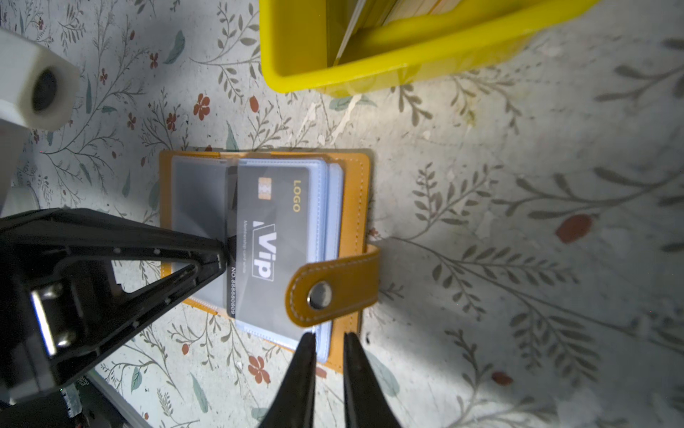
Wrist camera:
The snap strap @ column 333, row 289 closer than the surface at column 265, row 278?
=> yes
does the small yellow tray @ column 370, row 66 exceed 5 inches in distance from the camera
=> no
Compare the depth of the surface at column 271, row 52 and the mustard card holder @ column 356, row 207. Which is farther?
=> the mustard card holder @ column 356, row 207
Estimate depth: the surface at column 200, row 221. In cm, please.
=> 15.6 centimetres
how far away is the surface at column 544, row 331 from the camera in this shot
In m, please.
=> 0.088 metres
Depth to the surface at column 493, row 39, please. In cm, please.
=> 5.8 centimetres
